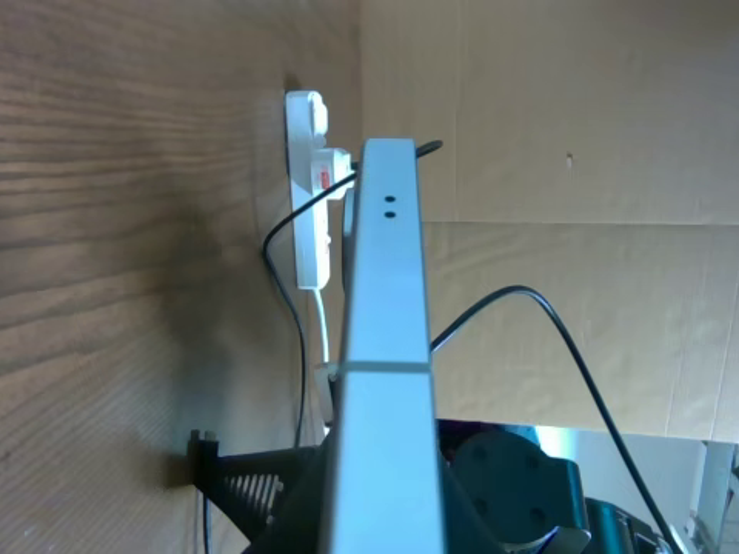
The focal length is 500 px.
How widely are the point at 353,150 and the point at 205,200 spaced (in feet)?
1.74

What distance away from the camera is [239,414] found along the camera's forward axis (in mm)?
407

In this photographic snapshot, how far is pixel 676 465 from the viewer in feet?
11.30

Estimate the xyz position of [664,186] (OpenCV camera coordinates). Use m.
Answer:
(0.497, -0.152, 0.836)

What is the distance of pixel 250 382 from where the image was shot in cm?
42.8

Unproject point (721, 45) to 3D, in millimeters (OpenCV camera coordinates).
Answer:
(543, -358, 761)

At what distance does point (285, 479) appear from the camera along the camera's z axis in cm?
30.2

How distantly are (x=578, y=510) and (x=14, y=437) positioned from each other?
243 millimetres

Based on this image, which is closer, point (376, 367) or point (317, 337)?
point (376, 367)

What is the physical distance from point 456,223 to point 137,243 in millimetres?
727

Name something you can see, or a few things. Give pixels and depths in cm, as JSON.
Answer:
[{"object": "cardboard wall", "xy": [616, 140], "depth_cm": 83.2}]

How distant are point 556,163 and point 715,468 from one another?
3.61m

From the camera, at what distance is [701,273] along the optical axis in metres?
0.86

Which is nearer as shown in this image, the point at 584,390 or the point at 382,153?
the point at 382,153

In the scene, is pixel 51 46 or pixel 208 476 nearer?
pixel 51 46

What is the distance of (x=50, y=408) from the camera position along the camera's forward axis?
212 millimetres

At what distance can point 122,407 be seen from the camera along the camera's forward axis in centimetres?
26.0

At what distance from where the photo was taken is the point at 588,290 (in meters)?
0.91
